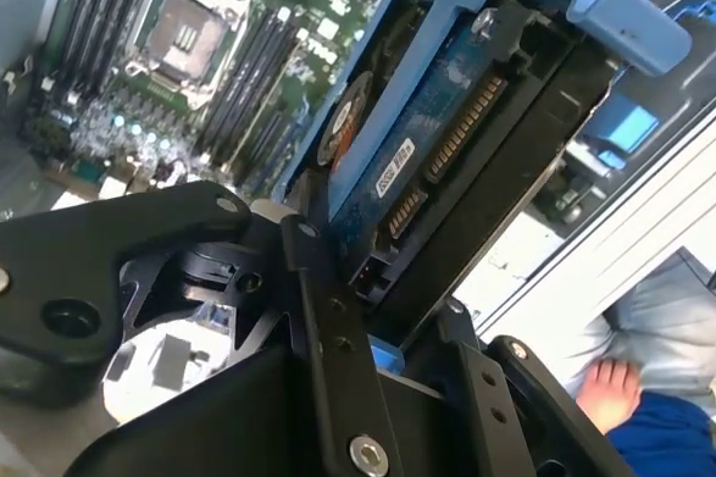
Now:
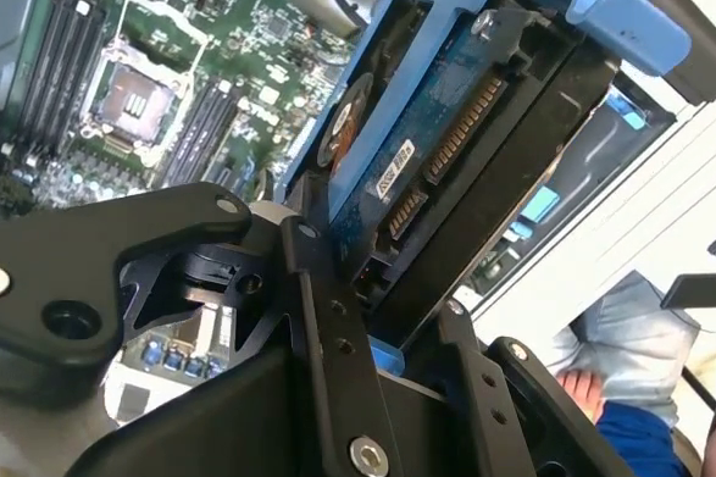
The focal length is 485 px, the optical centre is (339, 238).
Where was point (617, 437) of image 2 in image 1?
[655, 428]
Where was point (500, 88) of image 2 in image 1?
moved
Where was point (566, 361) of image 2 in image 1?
[599, 349]
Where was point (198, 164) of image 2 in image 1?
[247, 106]
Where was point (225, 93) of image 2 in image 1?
[281, 25]
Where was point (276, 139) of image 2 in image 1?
[331, 80]
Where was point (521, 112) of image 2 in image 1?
moved
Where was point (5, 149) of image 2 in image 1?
[46, 84]
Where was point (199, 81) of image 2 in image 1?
[255, 11]
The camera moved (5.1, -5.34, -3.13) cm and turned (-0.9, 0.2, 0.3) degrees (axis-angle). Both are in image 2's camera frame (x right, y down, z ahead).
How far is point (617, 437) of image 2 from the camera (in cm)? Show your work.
In image 1: (655, 428)
Lens distortion: small
Corrected for the turn = (655, 428) rotated by (0.9, -0.2, -0.3) degrees = (652, 417)
Disparity in x = 652 - 617 = 35 px
Pixels from centre = 652 - 339 = 313 px
Depth = (focal length * move right - pixels from centre * move ahead) / disparity = (485 * 5.1 - 313 * (-3.13)) / 35 = (2473.5 - (-979.69)) / 35 = 3453.19 / 35 = 98.7 cm
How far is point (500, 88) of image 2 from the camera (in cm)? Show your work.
In image 1: it moved, so can't triangulate
Depth ~ 9.6 cm
